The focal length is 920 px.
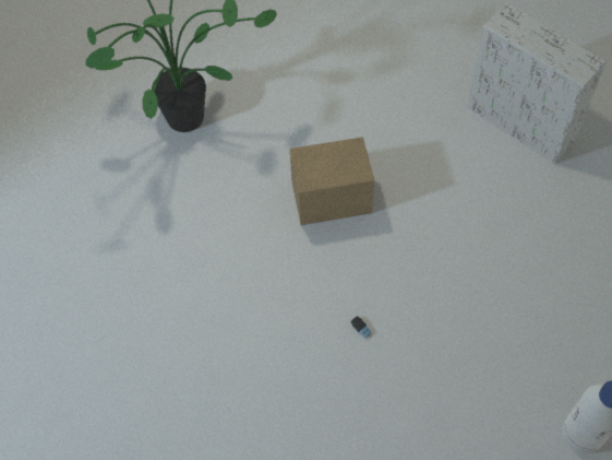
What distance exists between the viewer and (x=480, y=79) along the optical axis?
1.397 metres

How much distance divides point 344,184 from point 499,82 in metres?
0.295

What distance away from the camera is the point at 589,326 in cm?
127.8

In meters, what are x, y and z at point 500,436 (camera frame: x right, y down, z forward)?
(0.256, 0.272, 1.203)

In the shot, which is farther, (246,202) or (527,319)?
(246,202)

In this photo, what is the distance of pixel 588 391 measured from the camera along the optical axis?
111.2cm

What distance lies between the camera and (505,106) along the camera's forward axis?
140.0cm

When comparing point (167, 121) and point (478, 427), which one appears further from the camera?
point (167, 121)

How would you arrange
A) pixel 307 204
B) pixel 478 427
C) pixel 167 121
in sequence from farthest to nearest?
1. pixel 167 121
2. pixel 307 204
3. pixel 478 427

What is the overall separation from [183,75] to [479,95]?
0.457 metres

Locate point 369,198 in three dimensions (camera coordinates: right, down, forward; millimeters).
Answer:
(92, -46, 1337)

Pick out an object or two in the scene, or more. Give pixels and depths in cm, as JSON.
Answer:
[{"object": "box", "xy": [332, 180], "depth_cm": 129.9}, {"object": "bottle", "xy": [596, 416], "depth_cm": 109.3}]

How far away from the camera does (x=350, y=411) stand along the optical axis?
4.023ft

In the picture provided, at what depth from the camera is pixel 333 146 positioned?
1.328 meters

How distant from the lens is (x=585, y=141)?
1435 millimetres

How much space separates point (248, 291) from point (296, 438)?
226 mm

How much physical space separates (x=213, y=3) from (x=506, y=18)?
1.764ft

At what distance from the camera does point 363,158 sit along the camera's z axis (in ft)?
4.319
